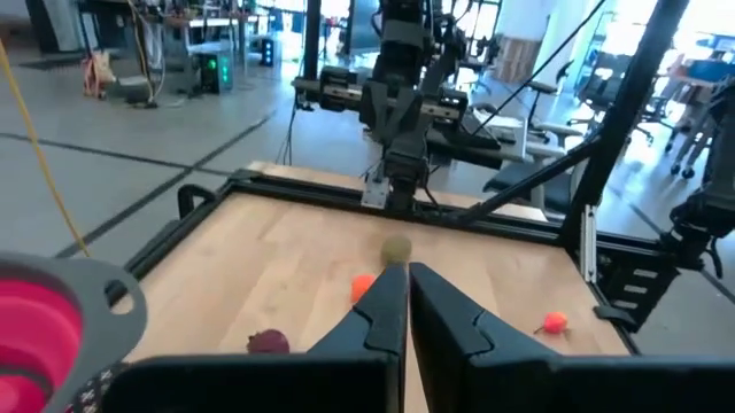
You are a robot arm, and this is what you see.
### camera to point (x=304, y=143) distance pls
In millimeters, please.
3542

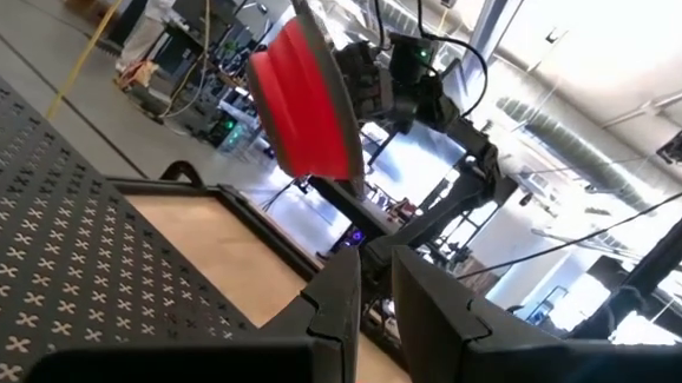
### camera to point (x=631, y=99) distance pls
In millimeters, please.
3517

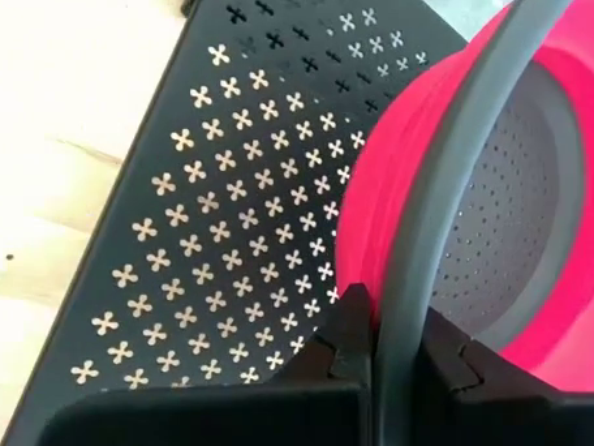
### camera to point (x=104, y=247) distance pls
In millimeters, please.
136

